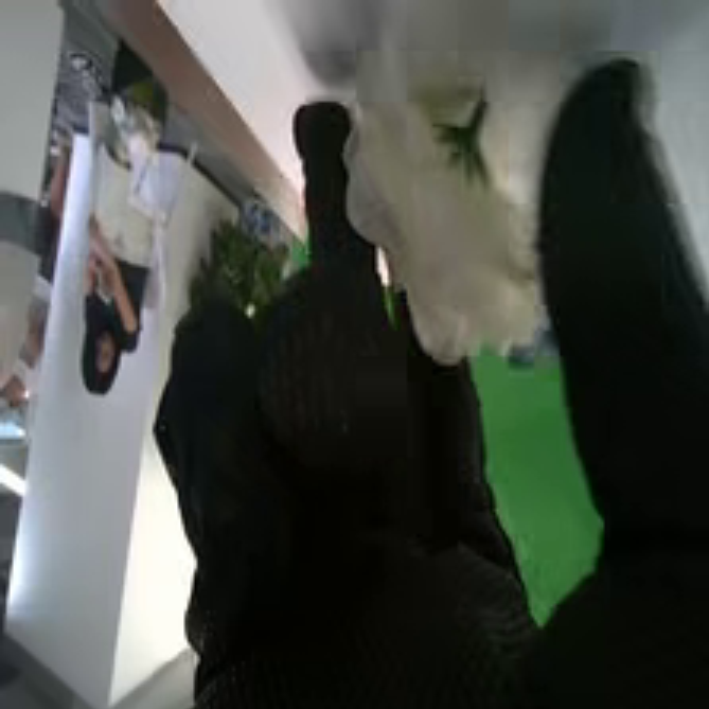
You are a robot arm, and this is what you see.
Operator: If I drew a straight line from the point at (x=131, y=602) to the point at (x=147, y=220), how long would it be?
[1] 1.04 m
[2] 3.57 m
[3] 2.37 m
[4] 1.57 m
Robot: [4] 1.57 m
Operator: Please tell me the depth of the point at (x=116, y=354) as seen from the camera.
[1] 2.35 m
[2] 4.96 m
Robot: [1] 2.35 m
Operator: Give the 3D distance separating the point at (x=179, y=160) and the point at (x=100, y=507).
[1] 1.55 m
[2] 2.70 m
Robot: [1] 1.55 m
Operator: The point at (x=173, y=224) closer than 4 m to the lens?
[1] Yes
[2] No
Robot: [1] Yes
